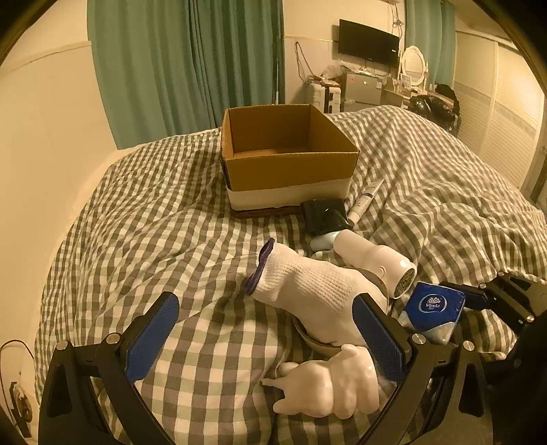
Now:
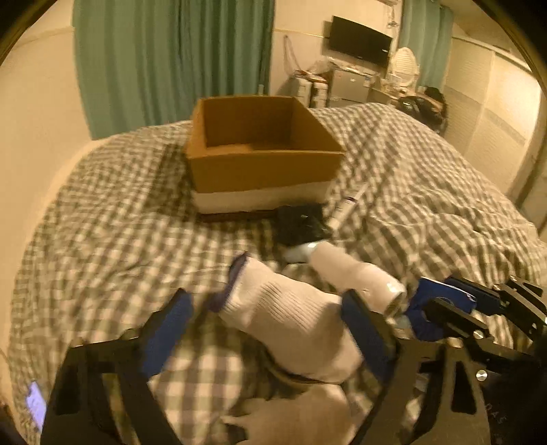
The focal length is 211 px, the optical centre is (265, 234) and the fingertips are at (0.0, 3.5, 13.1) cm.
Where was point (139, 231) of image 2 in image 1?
[181, 224]
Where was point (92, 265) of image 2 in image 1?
[140, 251]
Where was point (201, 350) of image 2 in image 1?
[243, 317]
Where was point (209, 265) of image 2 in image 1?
[244, 252]
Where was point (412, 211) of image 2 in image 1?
[423, 202]
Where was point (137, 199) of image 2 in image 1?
[174, 198]
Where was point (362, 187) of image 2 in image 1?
[377, 183]
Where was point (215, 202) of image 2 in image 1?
[247, 199]
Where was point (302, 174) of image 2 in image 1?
[324, 172]
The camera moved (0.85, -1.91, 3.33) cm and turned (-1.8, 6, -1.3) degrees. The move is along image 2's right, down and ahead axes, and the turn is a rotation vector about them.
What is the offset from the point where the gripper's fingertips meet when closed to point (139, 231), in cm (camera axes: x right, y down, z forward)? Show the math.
Same point in image 1: (181, 224)
Lens distortion: large, but it has little effect on this depth
Corrected for the turn = (181, 224) rotated by (1.8, -6, 1.3) degrees = (154, 214)
Parallax in y = 214 − 231 = -17 px
Pixels from centre = 214 − 234 = -20 px
Depth = (focal length × move down − pixels from centre × move ahead) / parallax = (211 × (-1.91) − (-20) × 3.33) / (-17) = (-403.01 − (-66.6)) / (-17) = -336.41 / (-17) = 19.8 cm
Right of the camera ≈ -13.6 cm
Down from the camera ≈ -0.3 cm
Offset = (right, down, depth) − fingertips = (-13.6, -0.3, 19.8) − (0.0, 3.5, 13.1) = (-13.6, -3.8, 6.7) cm
Between the fingers? no
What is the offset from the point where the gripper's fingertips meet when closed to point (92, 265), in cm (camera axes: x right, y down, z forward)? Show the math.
Same point in image 1: (140, 251)
Lens distortion: too large to triangulate
Depth ≈ 14.7 cm
Right of the camera ≈ -16.2 cm
Down from the camera ≈ 2.9 cm
Offset = (right, down, depth) − fingertips = (-16.2, 2.9, 14.7) − (0.0, 3.5, 13.1) = (-16.2, -0.6, 1.6) cm
Between the fingers? no
